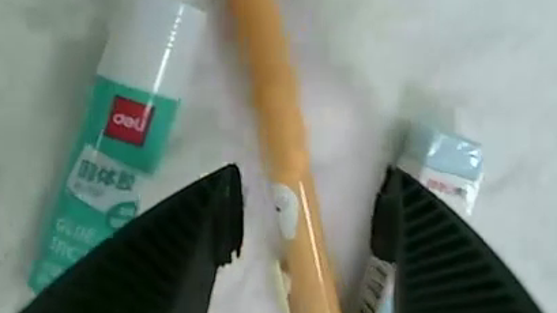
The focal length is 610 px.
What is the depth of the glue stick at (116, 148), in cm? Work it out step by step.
Actual size ≈ 1.9 cm
Opposite edges: (79, 135), (160, 164)
Size in the image = sqrt((160 - 79)^2 + (164 - 135)^2) = 86 px
Distance from the camera = focal length * actual size / size in the image = 610 * 1.9 / 86 = 13.5 cm
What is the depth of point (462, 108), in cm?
17.0
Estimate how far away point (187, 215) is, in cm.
11.4
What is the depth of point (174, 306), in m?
0.090
